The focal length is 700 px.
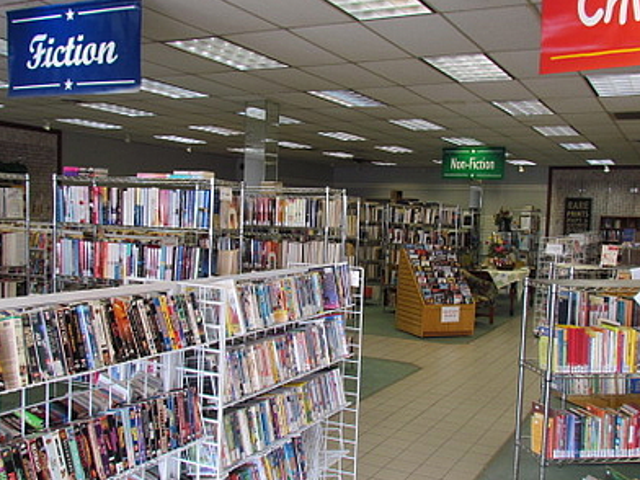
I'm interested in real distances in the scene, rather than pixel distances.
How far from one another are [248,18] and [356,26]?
827mm

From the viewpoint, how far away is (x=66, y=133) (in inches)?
558

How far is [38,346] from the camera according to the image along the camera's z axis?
2.24 meters

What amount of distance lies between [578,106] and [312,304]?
6.14 metres

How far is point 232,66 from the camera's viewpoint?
7.22 meters

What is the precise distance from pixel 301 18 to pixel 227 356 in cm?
311

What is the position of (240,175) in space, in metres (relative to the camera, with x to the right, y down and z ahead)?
(-2.13, -1.72, 18.97)

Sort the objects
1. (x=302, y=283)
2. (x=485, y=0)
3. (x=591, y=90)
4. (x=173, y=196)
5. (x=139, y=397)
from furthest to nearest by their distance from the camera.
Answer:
(x=591, y=90), (x=173, y=196), (x=485, y=0), (x=302, y=283), (x=139, y=397)

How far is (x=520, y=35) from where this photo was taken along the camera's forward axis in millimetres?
5509

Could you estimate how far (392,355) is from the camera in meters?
9.50

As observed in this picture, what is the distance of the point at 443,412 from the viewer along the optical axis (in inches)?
269

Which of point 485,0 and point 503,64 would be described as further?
point 503,64

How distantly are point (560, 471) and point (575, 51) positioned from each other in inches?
142

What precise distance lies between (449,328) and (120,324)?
9.09 metres

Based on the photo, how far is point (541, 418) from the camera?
4073 millimetres

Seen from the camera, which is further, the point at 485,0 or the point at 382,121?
the point at 382,121

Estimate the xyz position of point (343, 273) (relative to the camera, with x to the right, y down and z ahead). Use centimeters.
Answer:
(15, 21, 431)

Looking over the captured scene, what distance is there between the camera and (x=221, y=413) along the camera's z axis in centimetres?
296

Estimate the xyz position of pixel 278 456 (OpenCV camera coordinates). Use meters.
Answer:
(-0.22, 1.15, 3.64)

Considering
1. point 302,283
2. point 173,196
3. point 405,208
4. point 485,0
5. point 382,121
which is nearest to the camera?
point 302,283

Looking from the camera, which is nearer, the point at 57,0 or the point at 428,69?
the point at 57,0

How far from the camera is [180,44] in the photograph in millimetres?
6393

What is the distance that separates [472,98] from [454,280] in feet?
12.4
